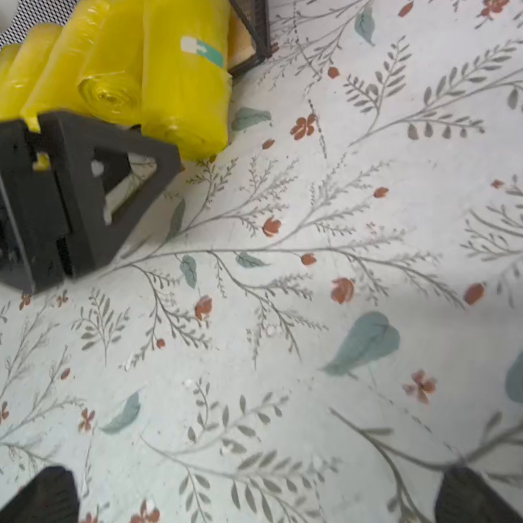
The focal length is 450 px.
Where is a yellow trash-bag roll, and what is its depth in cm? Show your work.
Pixel: (186, 7)
Endpoints: (144, 45), (227, 45)
Size in the image = 227 - 144 = 83 px
Actual size: about 5.1 cm
Distance from the camera = focal length * actual size / size in the image = 450 * 5.1 / 83 = 27.7 cm
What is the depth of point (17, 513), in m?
0.078
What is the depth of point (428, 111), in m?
0.217
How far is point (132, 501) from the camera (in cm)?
20.9
